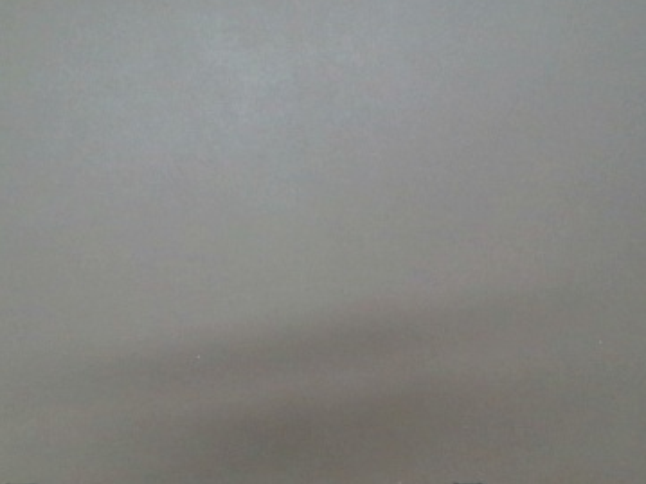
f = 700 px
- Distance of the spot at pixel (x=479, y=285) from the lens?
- 58.6 centimeters
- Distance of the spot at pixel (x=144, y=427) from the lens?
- 58.0 centimeters
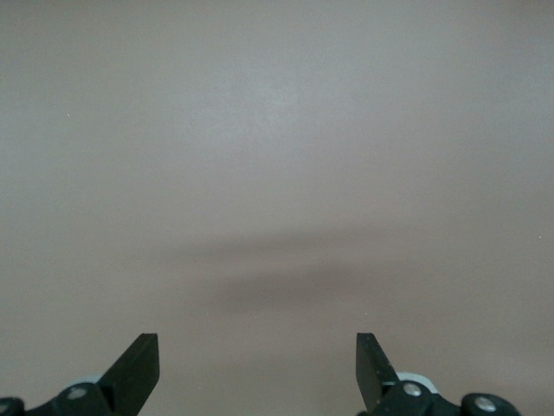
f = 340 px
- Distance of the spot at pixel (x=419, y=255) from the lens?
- 59.8 centimeters
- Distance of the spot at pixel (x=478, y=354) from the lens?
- 62.9 centimeters
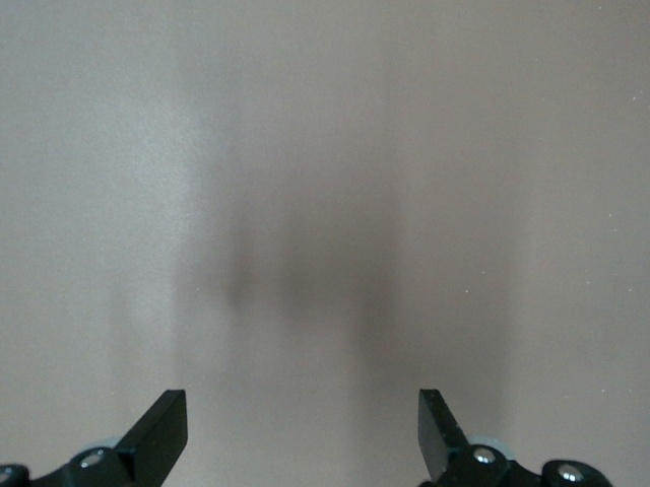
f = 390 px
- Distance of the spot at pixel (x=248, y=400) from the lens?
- 25.4 centimeters
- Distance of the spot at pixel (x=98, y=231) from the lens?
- 22.5 centimeters
